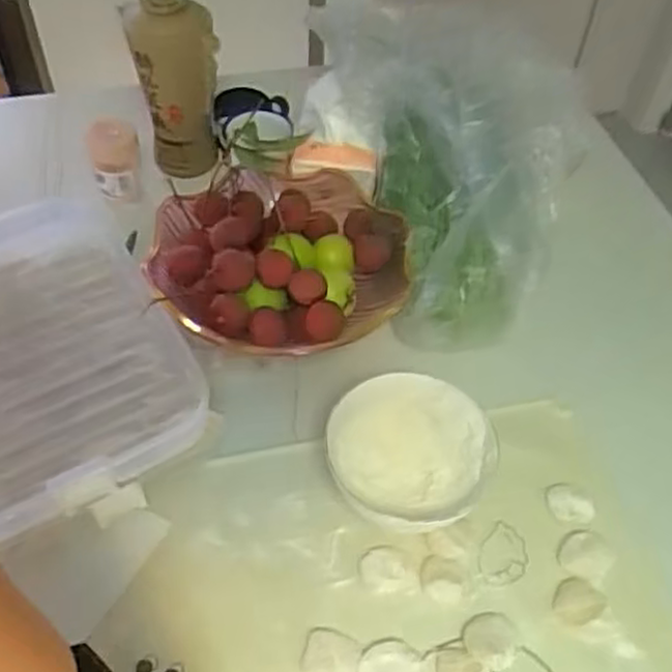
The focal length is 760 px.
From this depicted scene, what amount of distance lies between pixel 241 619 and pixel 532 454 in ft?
0.885

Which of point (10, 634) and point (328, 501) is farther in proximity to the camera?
point (328, 501)

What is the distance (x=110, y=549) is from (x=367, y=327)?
27.0 centimetres

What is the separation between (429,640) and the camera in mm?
534

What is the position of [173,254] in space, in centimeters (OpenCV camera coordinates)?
(-14.9, -7.5, 69.3)

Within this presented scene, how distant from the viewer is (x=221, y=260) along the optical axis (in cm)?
65.1

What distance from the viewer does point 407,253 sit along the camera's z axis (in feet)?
2.314

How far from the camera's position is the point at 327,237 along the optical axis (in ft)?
2.367

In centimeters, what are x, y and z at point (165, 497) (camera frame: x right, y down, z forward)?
(-13.5, 12.7, 59.3)

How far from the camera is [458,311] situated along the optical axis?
655 mm

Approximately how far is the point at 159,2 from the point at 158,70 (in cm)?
6.0

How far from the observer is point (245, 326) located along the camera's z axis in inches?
26.45

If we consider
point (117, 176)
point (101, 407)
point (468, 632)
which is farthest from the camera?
point (117, 176)

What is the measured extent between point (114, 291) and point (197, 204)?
0.123 meters

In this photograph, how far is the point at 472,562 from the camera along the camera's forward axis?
1.876 feet

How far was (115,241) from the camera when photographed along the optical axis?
0.689 m

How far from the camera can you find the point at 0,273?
2.238ft

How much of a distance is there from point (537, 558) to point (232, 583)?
23.4cm

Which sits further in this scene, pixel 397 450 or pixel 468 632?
pixel 397 450

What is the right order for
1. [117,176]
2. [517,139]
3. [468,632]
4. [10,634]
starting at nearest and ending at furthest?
[10,634] → [468,632] → [517,139] → [117,176]

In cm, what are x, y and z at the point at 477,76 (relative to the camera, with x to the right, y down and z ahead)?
(12.9, -23.7, 69.5)

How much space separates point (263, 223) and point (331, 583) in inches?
13.14

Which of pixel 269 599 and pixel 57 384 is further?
pixel 57 384
